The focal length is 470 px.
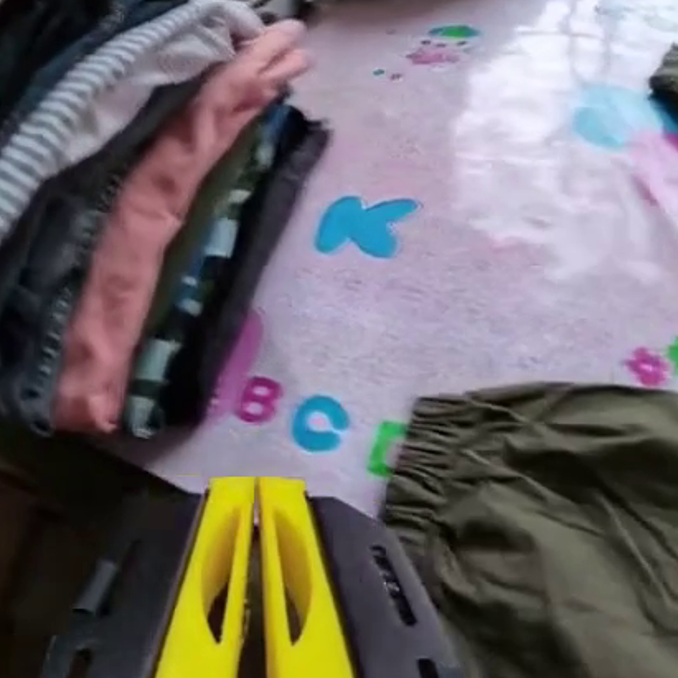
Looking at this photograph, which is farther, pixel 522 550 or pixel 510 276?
pixel 510 276

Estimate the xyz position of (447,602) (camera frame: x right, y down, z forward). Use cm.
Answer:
(7.3, 15.2, 25.1)

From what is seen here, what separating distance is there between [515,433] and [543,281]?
0.133 meters

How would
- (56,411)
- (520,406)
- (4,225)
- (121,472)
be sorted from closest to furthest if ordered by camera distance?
(4,225) → (56,411) → (520,406) → (121,472)

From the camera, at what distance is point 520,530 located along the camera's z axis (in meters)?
0.262

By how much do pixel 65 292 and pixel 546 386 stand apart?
0.318 meters

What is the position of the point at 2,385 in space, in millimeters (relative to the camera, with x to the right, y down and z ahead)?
(-186, 15, 218)

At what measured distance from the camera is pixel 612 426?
273 mm

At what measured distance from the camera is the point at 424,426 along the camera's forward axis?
32.2 centimetres

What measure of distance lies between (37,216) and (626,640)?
0.407 meters

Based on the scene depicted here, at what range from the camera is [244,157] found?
386 millimetres

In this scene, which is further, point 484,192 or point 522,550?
point 484,192

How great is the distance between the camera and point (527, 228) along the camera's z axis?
1.299ft

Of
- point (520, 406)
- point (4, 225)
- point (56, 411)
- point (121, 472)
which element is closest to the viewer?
point (4, 225)

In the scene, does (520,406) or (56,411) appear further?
(520,406)

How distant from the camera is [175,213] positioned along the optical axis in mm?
308

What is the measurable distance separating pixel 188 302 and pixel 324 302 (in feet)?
0.390

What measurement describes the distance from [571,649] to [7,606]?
6.195 feet

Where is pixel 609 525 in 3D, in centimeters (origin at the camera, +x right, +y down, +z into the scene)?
(17.4, 10.0, 25.5)

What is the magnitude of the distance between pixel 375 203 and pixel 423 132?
0.119 metres

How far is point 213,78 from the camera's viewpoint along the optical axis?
0.322m

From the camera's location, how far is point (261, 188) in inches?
16.85

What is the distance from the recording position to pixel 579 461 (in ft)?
0.887
